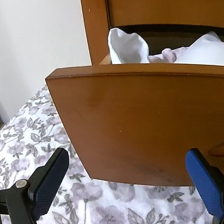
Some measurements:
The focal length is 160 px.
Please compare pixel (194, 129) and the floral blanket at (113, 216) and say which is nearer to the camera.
Pixel (194, 129).
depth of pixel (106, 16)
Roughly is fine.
Roughly 25 cm.
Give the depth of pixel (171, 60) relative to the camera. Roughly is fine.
Roughly 25 cm.
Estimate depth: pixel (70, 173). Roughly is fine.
Roughly 36 cm.
